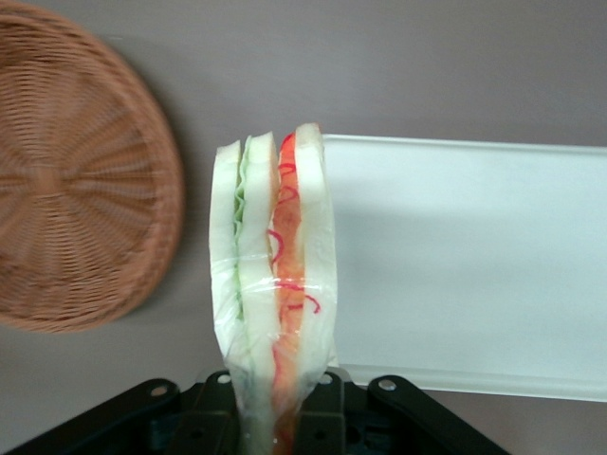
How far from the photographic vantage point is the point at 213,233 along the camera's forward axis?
124 millimetres

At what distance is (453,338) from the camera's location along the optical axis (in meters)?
0.394

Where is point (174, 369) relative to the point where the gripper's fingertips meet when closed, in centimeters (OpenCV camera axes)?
(-14.1, 10.6, 26.1)

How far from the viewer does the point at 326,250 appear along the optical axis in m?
0.117

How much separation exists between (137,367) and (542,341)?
45.2 cm

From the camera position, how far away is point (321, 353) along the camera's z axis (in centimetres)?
11.0

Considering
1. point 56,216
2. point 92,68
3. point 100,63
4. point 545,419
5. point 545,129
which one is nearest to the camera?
point 100,63

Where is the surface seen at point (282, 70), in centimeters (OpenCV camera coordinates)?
(-2.2, -15.1, 34.3)

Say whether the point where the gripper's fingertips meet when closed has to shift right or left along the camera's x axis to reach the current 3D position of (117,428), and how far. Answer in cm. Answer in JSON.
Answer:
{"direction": "left", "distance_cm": 3.8}

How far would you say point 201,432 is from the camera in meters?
0.087

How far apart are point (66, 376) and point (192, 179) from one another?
29.0cm

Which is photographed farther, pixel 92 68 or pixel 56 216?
pixel 56 216

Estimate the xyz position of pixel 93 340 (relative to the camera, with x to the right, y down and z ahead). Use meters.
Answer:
(-0.245, 0.125, 0.421)

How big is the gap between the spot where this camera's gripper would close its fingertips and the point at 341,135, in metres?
0.242

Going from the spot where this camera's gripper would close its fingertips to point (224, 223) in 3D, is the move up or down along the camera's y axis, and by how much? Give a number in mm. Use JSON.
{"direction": "up", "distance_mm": 56}

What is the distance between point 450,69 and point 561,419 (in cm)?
39.9

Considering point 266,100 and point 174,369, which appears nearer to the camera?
point 266,100

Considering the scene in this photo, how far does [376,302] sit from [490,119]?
0.692ft

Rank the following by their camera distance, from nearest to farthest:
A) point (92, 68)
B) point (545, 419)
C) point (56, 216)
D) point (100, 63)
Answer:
point (100, 63) → point (92, 68) → point (56, 216) → point (545, 419)

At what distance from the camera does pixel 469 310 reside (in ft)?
1.266

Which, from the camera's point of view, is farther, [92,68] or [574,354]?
[574,354]

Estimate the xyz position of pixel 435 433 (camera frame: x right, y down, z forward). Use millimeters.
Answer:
(32, 50, 91)

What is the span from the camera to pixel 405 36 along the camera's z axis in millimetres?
331

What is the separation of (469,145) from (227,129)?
23.3 centimetres

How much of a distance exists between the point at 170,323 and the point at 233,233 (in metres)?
0.331

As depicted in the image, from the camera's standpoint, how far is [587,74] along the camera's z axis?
1.080ft

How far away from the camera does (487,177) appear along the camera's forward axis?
0.353 metres
